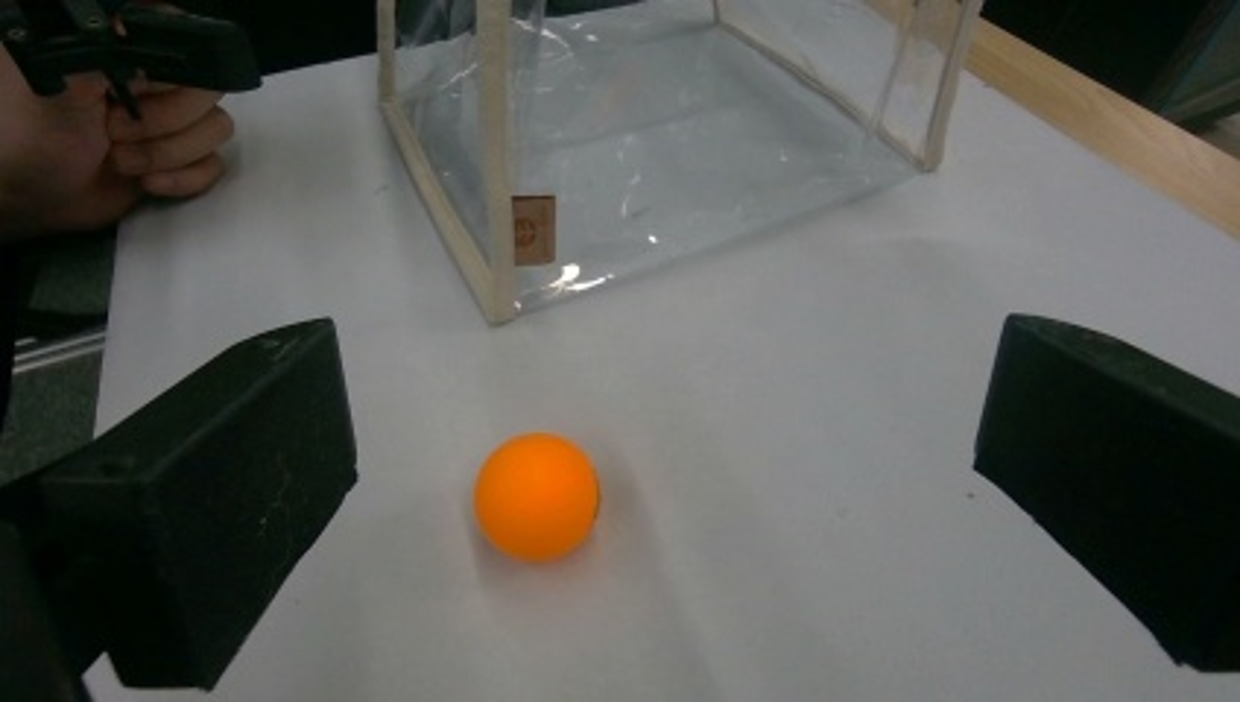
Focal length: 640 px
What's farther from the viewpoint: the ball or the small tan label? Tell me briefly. The small tan label.
